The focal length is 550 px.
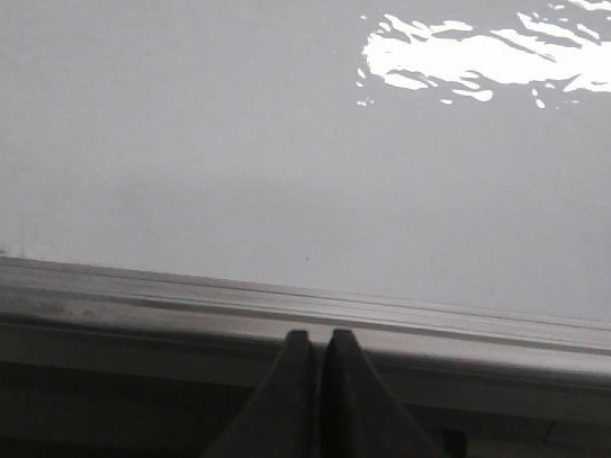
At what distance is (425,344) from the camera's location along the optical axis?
17.8cm

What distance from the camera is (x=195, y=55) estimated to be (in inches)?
7.66

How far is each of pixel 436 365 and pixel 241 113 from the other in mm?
106

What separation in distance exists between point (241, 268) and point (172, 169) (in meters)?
0.041

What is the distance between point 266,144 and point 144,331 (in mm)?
72

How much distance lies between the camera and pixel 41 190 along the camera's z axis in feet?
0.620

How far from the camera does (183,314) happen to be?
18.0 cm

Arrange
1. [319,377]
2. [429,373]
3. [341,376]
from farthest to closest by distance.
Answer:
[429,373] → [319,377] → [341,376]

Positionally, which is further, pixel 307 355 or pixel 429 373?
pixel 429 373

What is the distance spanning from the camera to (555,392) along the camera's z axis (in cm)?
17.9

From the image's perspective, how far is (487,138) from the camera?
0.189 m

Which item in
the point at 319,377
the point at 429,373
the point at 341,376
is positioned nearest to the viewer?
the point at 341,376

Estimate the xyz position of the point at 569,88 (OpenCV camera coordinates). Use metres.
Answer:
(0.092, -0.049, 0.191)

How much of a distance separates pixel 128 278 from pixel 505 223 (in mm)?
126

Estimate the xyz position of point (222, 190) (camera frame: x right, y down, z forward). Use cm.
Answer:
(-2.8, -1.3, 18.9)

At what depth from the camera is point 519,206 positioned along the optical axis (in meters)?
0.186

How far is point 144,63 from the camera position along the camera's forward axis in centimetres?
19.5

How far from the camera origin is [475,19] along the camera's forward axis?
0.195 metres

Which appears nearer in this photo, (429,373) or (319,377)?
(319,377)

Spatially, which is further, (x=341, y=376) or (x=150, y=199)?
(x=150, y=199)

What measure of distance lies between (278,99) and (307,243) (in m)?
0.051

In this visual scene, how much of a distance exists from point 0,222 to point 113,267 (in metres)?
0.040

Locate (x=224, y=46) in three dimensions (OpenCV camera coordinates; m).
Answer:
(-0.028, -0.064, 0.195)
